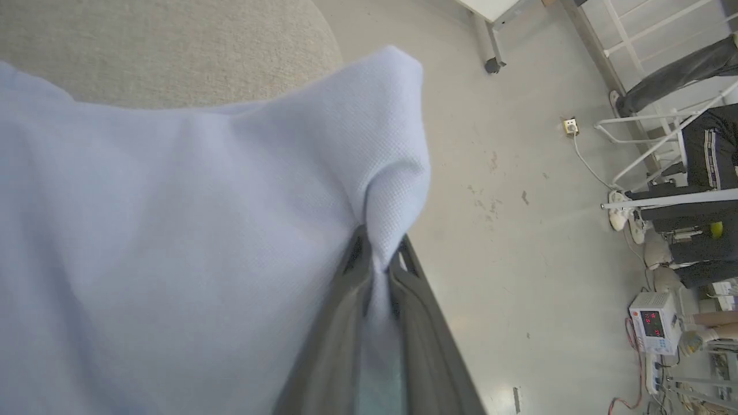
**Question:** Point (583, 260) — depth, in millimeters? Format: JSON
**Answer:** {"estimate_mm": 1187}

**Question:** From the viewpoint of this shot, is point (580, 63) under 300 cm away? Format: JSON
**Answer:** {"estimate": true}

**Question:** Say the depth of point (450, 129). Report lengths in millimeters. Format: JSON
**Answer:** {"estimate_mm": 902}

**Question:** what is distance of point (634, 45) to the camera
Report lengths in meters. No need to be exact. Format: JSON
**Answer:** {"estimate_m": 2.05}

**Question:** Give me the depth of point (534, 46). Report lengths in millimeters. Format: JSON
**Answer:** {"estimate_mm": 1439}

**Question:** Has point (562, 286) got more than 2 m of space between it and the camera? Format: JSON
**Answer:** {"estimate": false}

